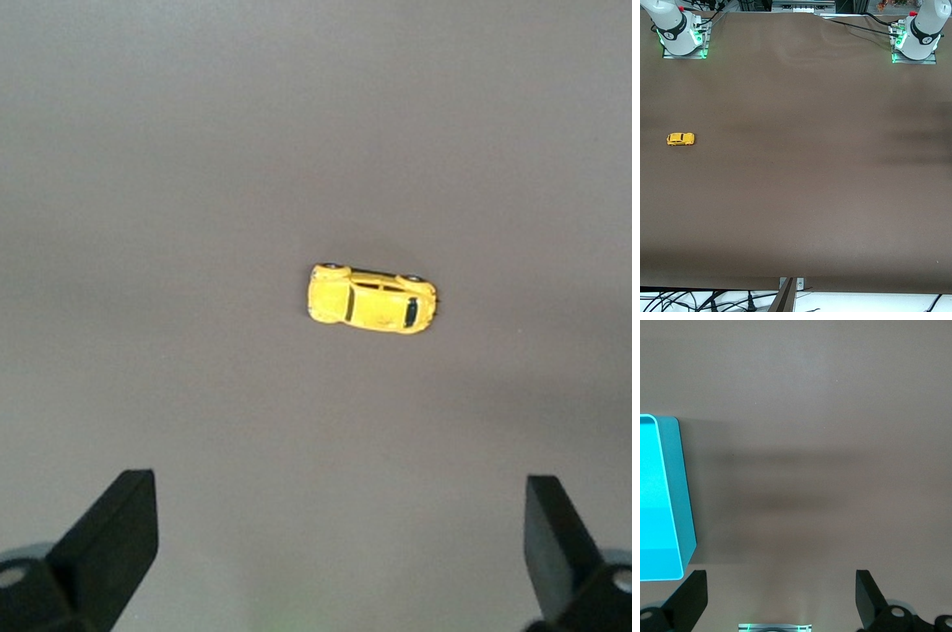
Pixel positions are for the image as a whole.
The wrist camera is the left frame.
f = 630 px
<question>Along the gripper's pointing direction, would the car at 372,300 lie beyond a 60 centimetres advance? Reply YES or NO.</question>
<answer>NO</answer>
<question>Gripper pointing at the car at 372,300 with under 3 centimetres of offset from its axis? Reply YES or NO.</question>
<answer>YES</answer>
